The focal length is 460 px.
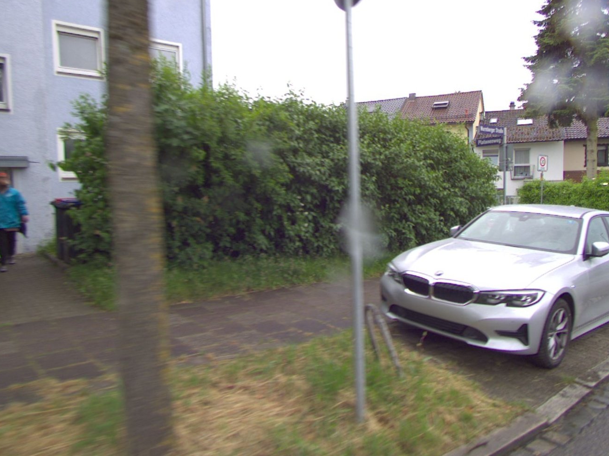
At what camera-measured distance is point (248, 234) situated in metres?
7.84

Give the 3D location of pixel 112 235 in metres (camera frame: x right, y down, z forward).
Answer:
(-2.72, 0.11, 6.55)

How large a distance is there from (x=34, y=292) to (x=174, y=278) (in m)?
1.87

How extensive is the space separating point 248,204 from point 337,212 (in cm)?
233

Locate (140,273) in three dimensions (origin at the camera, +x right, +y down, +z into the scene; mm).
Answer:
(-2108, 565, 5968)

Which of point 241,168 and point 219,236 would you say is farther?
point 219,236

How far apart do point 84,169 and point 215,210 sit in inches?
84.2

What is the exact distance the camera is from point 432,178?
9.89 meters

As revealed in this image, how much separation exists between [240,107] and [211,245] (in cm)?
229

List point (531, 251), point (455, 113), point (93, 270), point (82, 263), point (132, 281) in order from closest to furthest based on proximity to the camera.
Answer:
point (531, 251) → point (132, 281) → point (93, 270) → point (82, 263) → point (455, 113)

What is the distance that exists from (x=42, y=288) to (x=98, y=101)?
2.72 m

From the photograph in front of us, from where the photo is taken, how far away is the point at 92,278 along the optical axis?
6.17 m

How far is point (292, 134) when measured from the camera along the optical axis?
8223mm

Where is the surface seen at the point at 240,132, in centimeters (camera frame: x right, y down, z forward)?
(-96, -138, 690)

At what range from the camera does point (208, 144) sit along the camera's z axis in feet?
21.8

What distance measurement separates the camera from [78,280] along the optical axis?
21.1ft

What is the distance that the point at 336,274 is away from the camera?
7.91 m

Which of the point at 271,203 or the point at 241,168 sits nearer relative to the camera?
the point at 241,168

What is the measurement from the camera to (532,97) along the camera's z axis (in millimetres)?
28070

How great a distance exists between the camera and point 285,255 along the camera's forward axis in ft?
27.7

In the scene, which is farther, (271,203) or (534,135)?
(534,135)

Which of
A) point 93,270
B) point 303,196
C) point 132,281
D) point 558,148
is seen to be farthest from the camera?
point 558,148

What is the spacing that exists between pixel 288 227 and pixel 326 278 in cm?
194
